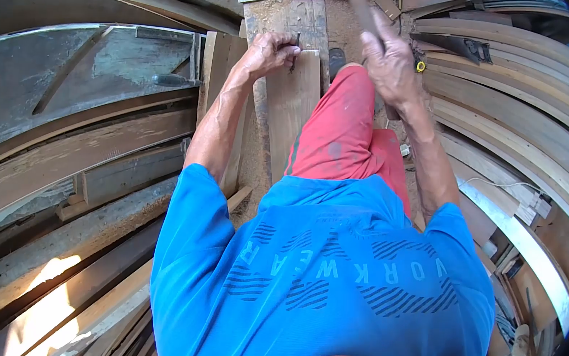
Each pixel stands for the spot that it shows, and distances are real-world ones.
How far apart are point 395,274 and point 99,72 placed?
0.637m

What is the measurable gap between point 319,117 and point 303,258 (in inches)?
12.76

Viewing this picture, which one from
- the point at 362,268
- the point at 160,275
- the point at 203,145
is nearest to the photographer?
the point at 160,275

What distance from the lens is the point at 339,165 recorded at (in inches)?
17.84

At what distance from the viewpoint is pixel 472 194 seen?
104.8cm

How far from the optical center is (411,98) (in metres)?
0.260

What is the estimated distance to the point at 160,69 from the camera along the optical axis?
0.496m

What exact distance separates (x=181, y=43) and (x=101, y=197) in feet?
1.681

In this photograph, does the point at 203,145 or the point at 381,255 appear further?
the point at 203,145

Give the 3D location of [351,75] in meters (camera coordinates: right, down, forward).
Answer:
(0.153, -0.226, 0.443)

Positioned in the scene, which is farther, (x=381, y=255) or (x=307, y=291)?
(x=381, y=255)

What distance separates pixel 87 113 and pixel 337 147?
1.938 ft

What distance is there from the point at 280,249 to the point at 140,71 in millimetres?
538

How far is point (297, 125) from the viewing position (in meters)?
0.508

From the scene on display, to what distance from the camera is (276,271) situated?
0.243 meters

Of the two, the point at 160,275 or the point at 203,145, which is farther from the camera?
the point at 203,145

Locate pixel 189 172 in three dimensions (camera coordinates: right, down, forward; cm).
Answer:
(-15.5, -0.9, 33.9)

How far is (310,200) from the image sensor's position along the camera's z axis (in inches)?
17.97

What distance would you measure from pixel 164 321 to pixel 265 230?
0.586 ft

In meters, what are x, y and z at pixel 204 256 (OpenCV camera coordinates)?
(-0.090, 0.092, 0.233)

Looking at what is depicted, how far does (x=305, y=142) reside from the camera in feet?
1.590

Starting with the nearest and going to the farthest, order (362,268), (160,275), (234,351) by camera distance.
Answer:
(234,351), (160,275), (362,268)

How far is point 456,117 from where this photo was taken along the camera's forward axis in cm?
92.8
